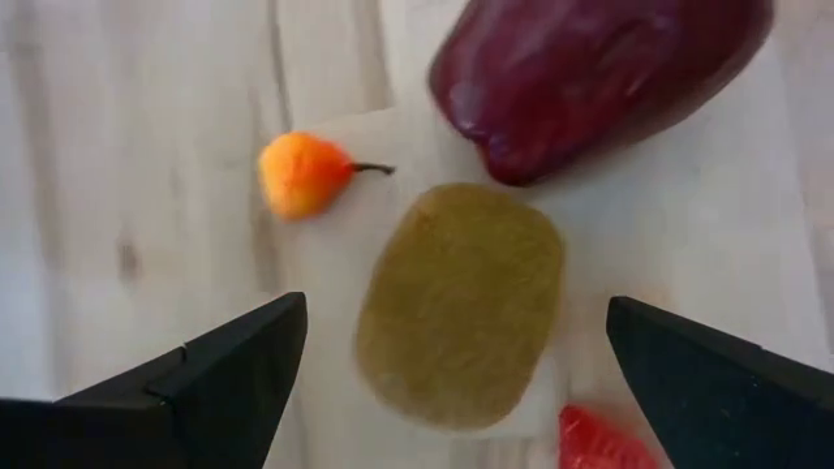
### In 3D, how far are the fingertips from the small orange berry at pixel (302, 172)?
Looks like 7.4 cm.

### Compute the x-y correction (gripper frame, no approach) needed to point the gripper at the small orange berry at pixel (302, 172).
Move the gripper 5.0 cm left and 2.7 cm up.

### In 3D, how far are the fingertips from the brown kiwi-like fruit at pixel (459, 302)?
Looks like 0.3 cm.

